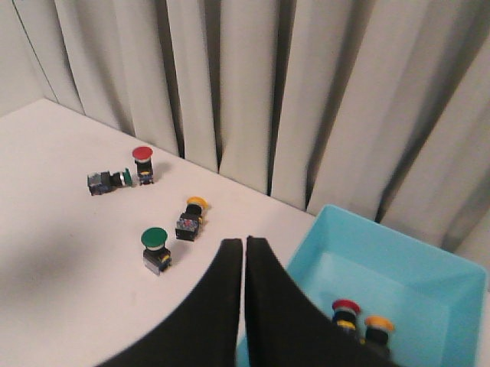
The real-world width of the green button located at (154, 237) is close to 4 centimeters.
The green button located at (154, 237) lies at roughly 57 centimeters from the camera.
